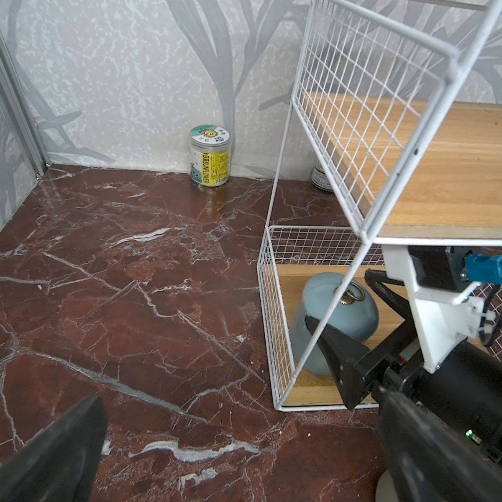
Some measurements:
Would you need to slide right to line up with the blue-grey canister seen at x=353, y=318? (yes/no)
yes

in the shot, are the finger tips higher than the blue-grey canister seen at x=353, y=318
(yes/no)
no

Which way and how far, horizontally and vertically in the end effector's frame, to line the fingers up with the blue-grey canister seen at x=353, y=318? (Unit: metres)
right: 0.111 metres, down: 0.094 metres

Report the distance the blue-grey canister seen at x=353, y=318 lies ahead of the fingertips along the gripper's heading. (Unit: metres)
0.158 metres

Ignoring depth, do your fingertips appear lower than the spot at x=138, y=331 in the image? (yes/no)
yes

